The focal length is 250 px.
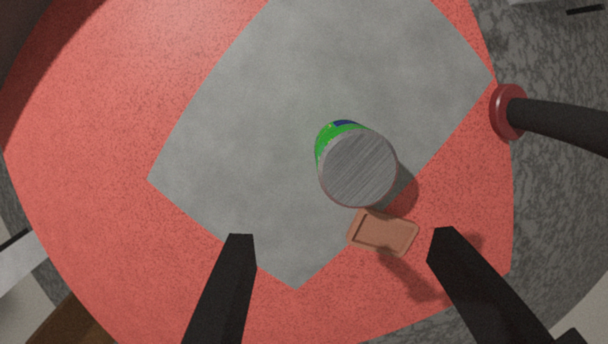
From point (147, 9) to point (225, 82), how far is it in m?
0.18

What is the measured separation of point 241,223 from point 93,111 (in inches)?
12.63

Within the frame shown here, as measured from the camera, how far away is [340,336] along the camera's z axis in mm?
426

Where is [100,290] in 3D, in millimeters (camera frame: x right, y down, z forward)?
(-516, 301, 422)

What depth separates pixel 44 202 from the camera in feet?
1.17

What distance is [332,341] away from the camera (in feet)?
1.42

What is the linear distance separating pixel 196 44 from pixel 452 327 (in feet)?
8.62

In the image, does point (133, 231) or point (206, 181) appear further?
point (133, 231)

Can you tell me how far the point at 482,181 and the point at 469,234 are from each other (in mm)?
98

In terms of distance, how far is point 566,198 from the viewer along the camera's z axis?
51.54 inches

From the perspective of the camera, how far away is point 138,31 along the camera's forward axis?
26.6 centimetres

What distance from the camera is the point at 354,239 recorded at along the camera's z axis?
349 millimetres

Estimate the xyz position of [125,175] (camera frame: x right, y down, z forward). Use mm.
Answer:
(-292, 6, 331)

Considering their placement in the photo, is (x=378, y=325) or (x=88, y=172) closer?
(x=88, y=172)

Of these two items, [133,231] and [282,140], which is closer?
[282,140]

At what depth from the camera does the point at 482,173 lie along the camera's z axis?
322 mm

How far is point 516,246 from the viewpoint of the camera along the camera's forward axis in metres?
1.43
